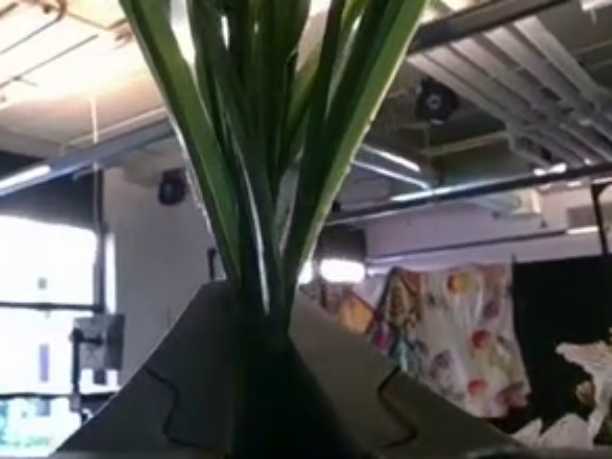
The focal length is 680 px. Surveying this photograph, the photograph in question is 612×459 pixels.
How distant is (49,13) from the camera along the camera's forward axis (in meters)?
3.543

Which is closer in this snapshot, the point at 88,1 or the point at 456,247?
the point at 88,1

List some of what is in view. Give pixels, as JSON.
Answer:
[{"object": "pink-white spray", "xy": [251, 263]}]

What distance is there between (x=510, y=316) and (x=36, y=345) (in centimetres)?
347.6

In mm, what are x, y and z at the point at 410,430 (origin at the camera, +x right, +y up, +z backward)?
(9, -18, -65)

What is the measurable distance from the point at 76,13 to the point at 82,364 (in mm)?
2259

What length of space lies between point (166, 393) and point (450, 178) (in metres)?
5.367

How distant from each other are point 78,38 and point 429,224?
295.7 cm

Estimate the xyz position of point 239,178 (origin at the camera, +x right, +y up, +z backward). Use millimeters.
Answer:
(-10, 7, -94)

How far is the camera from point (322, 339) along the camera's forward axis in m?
0.085

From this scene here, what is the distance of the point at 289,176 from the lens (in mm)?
95

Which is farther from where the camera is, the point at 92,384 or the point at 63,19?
the point at 92,384

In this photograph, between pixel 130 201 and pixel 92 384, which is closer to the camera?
pixel 92 384

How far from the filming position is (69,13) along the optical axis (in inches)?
140.96

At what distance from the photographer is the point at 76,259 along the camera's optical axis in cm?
511.6

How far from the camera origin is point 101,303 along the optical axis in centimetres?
502.0

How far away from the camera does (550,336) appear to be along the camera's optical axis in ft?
16.458

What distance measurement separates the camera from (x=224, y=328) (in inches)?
3.45
